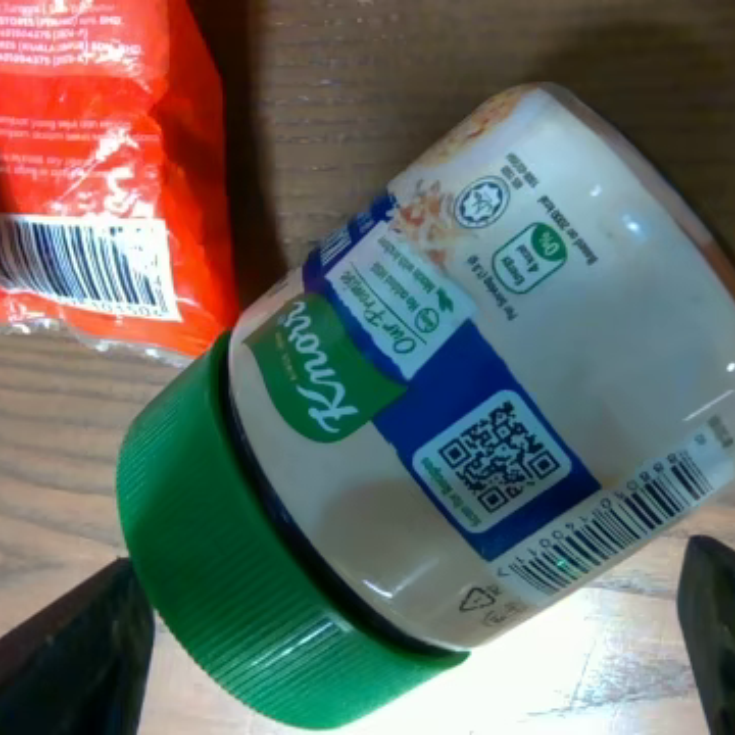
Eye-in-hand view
Looking down the gripper's axis, the fingertips are behind the barcode at pixel (90, 264) by 5 centimeters.
Seen from the hand camera, aiming at the barcode at pixel (90, 264) calls for a shift up.
The side-to-side move that centers the gripper on the barcode at pixel (90, 264) is 6 centimeters left.
